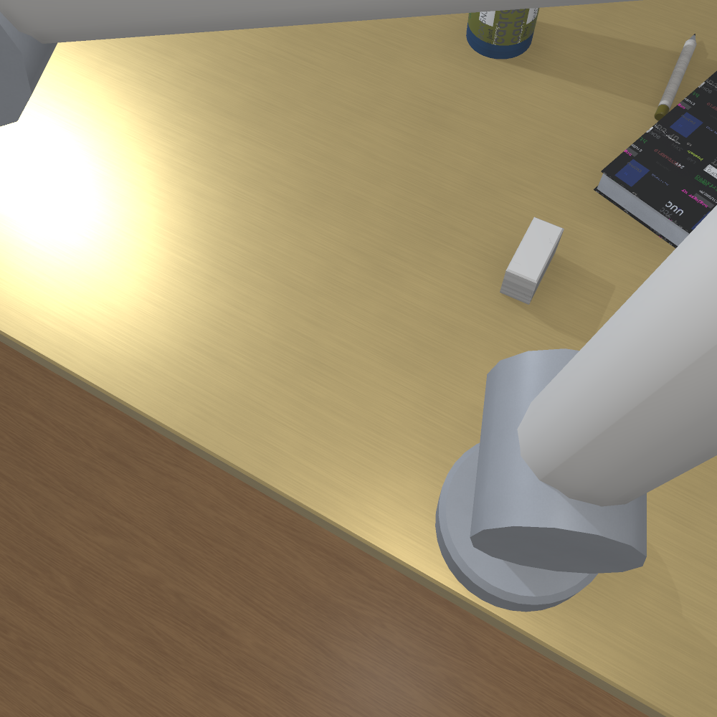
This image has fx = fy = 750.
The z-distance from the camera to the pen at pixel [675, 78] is 0.645 metres.
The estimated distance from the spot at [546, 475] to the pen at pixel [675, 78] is 0.476 metres.
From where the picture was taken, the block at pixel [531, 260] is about 0.537 metres away.
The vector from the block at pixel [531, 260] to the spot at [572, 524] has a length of 0.263 metres.
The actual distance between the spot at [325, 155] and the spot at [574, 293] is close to 0.235 metres.
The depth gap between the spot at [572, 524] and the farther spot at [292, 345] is 0.228 metres.
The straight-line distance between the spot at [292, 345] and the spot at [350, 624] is 0.743 metres.
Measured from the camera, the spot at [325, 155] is 0.626 metres away.
